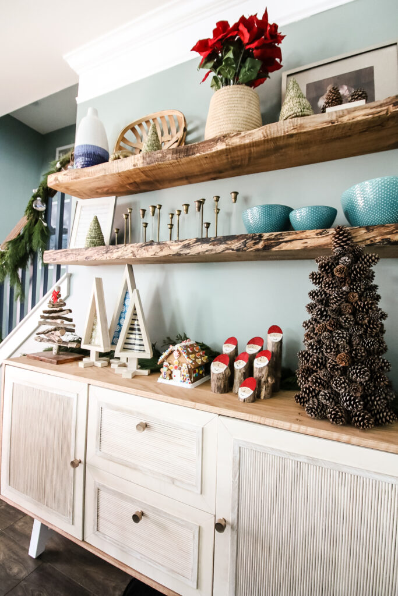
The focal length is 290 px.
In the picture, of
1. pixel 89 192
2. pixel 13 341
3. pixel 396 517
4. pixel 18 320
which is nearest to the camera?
pixel 396 517

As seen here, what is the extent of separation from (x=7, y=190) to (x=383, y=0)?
350 cm

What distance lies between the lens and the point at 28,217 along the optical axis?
79.2 inches

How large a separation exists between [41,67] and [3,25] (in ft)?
0.95

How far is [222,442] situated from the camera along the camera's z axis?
2.66 feet

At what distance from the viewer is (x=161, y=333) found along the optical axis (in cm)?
142

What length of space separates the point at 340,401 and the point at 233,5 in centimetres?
166

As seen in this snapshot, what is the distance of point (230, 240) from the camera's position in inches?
38.6

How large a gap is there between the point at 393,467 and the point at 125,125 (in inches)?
72.5

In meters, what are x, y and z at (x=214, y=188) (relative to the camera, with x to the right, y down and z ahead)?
(0.07, -0.49, 1.32)

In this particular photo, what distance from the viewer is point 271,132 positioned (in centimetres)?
95

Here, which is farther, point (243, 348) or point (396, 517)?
point (243, 348)

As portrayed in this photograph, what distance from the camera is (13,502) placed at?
1250 millimetres

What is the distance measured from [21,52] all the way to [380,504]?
8.42ft

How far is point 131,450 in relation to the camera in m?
0.96

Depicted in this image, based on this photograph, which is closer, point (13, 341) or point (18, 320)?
point (13, 341)

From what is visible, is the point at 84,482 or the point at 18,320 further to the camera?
the point at 18,320

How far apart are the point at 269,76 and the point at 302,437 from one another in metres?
1.33

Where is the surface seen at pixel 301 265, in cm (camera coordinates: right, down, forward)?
(39, -12, 112)

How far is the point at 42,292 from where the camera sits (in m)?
2.23

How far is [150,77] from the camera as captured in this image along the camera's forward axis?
60.4 inches

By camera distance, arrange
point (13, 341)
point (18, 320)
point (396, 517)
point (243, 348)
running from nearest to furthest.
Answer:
point (396, 517) < point (243, 348) < point (13, 341) < point (18, 320)

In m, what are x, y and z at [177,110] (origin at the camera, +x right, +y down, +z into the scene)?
(-0.10, -0.91, 1.42)
